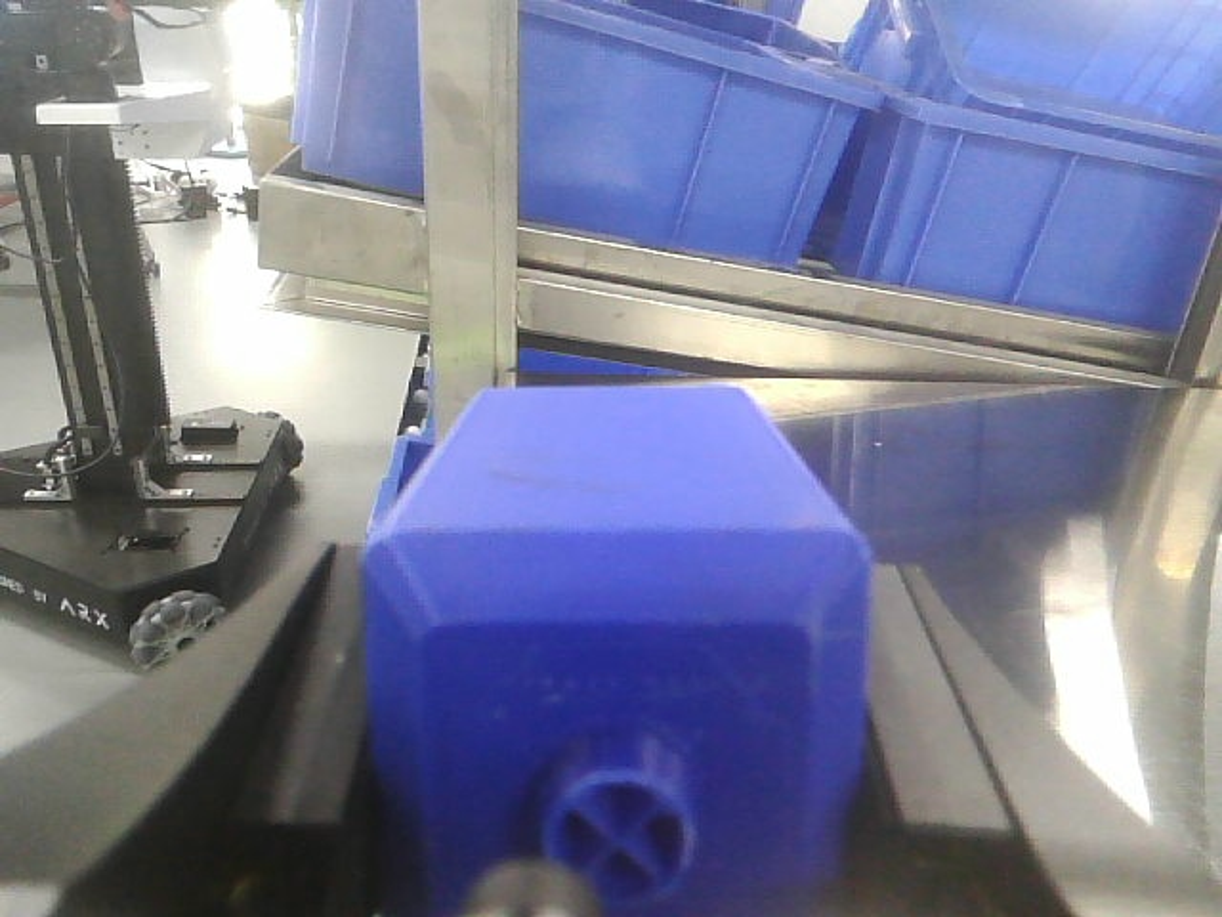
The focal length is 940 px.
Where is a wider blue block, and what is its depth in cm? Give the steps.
Position in the image: (611, 574)
Opposite edges: (367, 650), (867, 650)
Apparent size = 867 - 367 = 500 px
Physical size ~ 4.1 cm
Distance from the camera = focal length * physical size / apparent size = 940 * 4.1 / 500 = 7.7 cm
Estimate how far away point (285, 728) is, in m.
0.084
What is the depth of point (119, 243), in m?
1.347
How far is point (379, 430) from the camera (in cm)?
210.7
